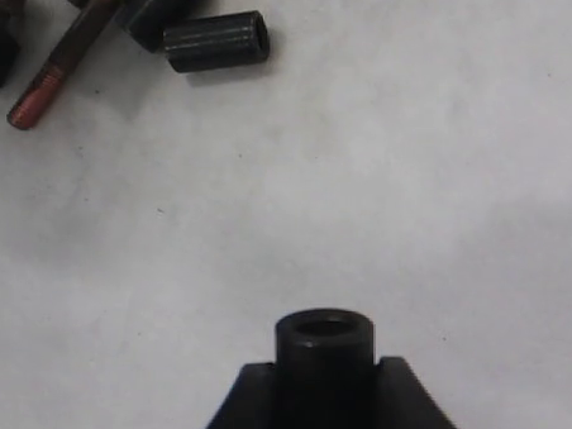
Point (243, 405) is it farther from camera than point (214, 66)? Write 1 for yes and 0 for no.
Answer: 0
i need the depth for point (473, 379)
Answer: Maybe 0.199 m.
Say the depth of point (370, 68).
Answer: It's about 0.219 m away.
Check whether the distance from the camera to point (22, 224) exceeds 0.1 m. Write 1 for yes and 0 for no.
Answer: 1
